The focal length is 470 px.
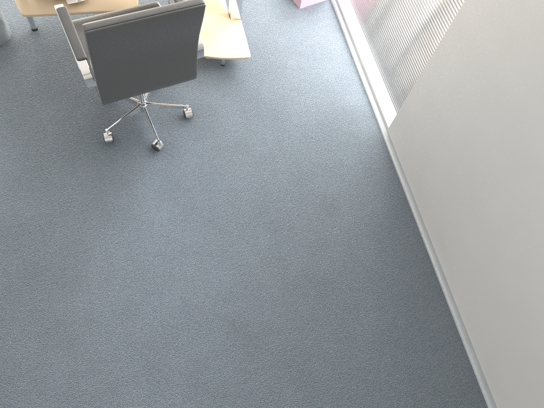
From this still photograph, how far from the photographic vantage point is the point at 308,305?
8.13ft

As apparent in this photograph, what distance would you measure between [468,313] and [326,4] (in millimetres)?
2410

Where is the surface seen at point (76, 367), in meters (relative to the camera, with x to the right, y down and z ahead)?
(-0.91, 0.76, 2.20)

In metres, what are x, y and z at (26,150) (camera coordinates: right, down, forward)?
(-1.38, -0.30, 2.66)

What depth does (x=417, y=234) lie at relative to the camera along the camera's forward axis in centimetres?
276

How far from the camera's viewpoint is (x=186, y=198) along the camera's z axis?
8.73ft

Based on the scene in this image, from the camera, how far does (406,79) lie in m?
2.86

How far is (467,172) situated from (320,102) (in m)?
1.14

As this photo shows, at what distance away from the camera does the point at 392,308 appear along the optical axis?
2.53 m

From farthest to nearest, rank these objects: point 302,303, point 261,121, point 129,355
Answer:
point 261,121 > point 302,303 > point 129,355

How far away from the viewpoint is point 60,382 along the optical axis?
7.09 feet

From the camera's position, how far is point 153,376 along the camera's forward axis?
2.22 metres

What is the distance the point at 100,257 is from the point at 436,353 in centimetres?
182

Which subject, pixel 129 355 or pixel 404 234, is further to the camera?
pixel 404 234

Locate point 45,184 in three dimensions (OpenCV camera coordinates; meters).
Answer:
(-1.24, -0.11, 2.58)

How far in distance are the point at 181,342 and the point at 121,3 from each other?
6.70 ft

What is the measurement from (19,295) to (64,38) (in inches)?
66.8

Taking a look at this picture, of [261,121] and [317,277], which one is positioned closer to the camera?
[317,277]

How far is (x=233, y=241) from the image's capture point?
2583 mm

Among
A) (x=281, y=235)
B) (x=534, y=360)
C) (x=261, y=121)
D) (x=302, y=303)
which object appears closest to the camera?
(x=534, y=360)

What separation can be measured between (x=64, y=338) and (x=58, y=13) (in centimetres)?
150

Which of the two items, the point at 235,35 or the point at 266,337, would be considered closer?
the point at 266,337

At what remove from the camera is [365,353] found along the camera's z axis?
2.41m
